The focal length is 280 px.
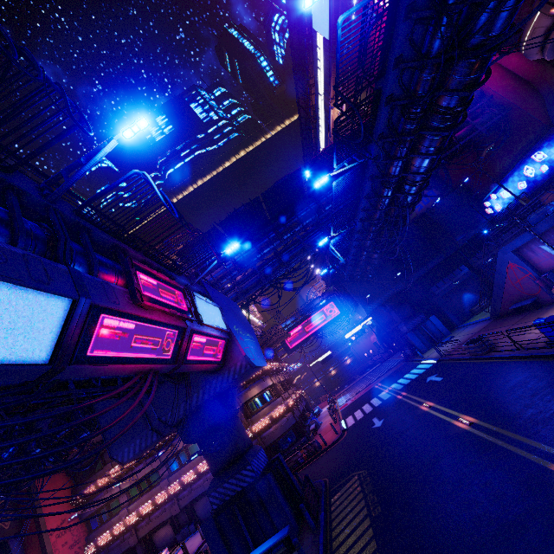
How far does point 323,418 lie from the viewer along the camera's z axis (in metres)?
37.2

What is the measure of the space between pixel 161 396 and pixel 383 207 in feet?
59.3

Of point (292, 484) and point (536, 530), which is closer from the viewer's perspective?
point (536, 530)

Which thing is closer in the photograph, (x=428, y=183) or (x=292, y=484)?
(x=292, y=484)

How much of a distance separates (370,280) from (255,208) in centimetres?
1872

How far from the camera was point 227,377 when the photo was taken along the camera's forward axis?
50.4 ft

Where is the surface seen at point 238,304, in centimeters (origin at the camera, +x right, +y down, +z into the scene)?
(-362, 256, 2602)

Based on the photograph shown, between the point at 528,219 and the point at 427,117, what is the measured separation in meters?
10.1

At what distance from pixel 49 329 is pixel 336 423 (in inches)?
1159

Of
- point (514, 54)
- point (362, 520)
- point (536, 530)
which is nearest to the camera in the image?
point (536, 530)

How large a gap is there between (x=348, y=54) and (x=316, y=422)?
52597 millimetres

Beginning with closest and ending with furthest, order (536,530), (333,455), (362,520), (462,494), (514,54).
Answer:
(536,530) → (462,494) → (362,520) → (333,455) → (514,54)

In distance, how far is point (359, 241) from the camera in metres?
23.8

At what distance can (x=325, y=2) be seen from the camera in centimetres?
3538

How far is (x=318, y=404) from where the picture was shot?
55562 millimetres

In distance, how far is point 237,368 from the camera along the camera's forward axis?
15.3 meters

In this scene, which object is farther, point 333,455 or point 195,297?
point 333,455

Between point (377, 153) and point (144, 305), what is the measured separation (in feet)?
43.4

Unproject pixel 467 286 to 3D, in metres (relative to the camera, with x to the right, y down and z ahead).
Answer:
(22.83, 1.20, 33.28)

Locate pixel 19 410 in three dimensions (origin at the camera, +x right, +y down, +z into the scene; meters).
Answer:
(-8.03, 4.17, 8.64)

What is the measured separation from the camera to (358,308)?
120 ft

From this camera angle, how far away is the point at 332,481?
16.3 m

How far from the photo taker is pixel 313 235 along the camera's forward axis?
1041 inches
